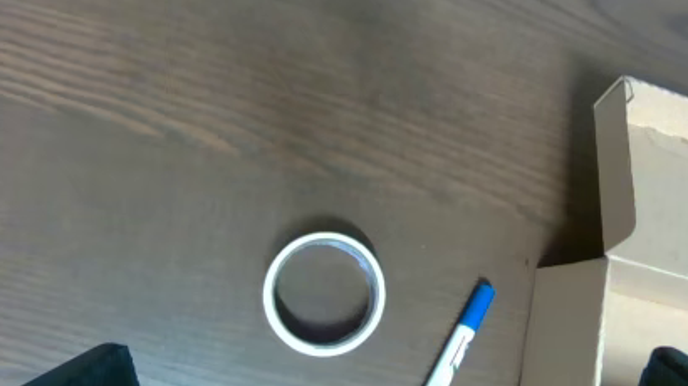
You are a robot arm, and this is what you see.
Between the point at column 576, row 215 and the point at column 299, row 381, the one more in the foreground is the point at column 299, row 381.
